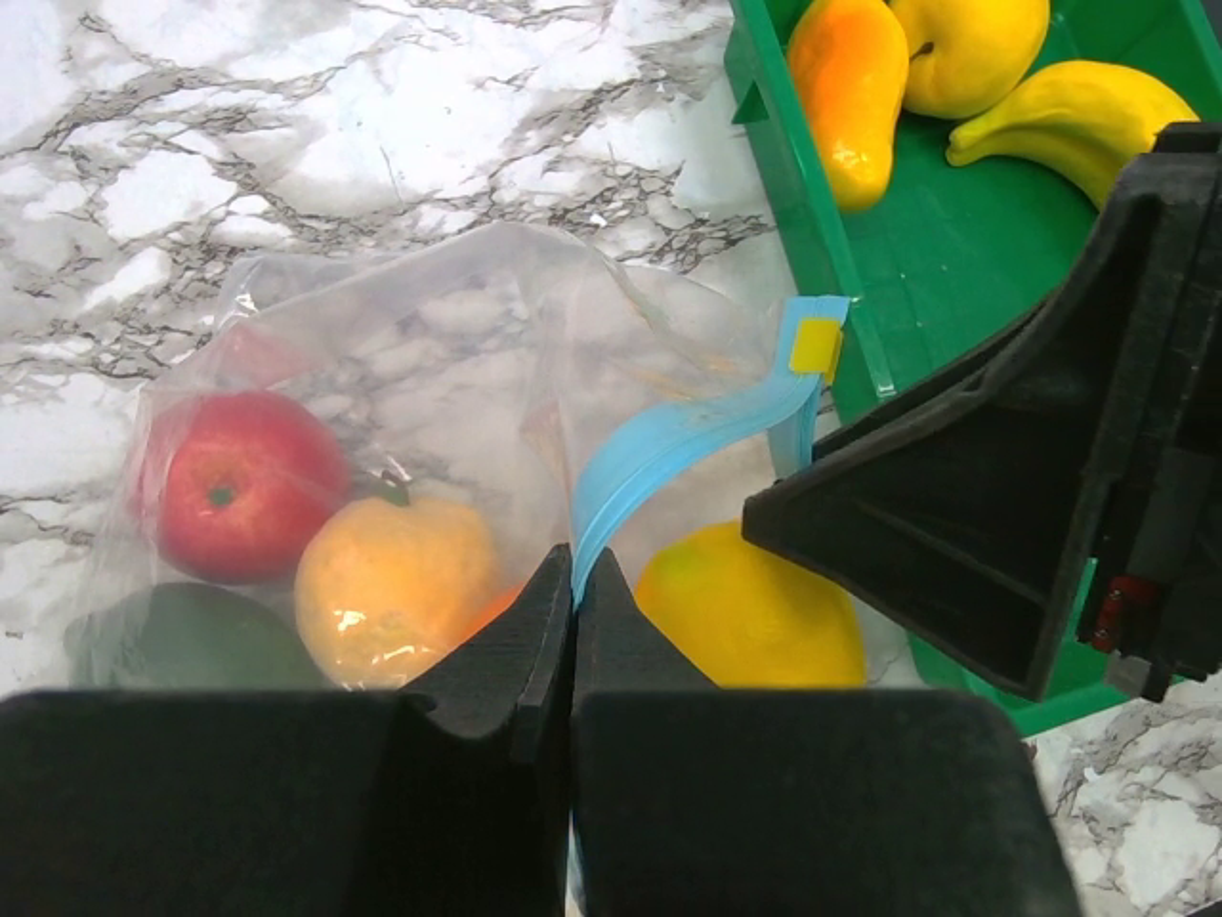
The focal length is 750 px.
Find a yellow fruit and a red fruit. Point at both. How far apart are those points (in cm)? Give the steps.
Yellow fruit: pixel (396, 581), depth ~ 25.4 cm
Red fruit: pixel (243, 472), depth ~ 26.1 cm
Difference in the image plane ~ 6.7 cm
Depth difference = 26.1 - 25.4 = 0.7 cm
Total distance = sqrt(difference in the image plane**2 + depth difference**2) = sqrt(6.7**2 + 0.7**2) = 6.7 cm
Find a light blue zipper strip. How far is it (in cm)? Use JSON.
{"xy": [669, 438], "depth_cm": 13.8}
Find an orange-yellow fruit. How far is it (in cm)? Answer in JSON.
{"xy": [846, 56], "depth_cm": 34.7}
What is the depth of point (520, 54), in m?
0.386
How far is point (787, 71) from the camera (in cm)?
33.4
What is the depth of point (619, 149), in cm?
38.4
